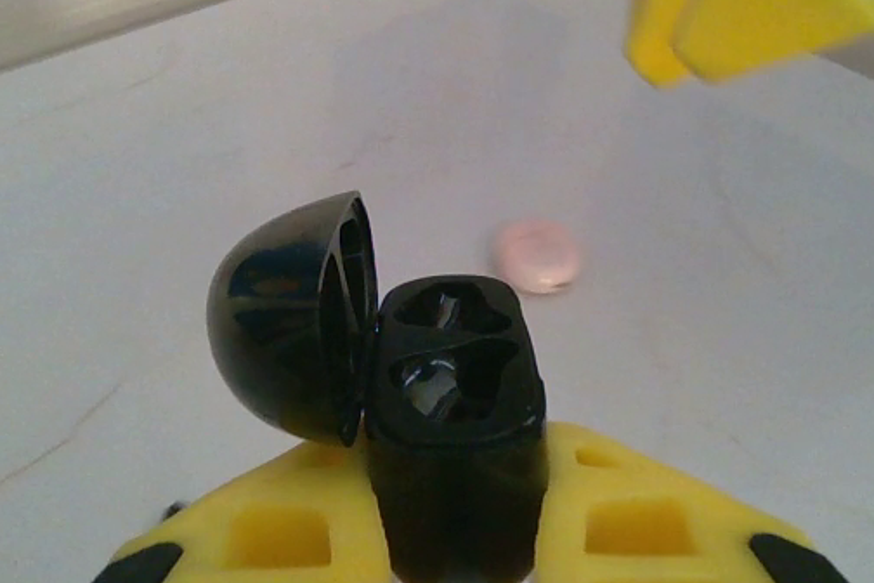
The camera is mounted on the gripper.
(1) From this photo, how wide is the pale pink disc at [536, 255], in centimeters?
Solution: approx. 4.9 cm
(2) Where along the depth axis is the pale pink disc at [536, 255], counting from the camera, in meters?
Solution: approx. 0.384 m
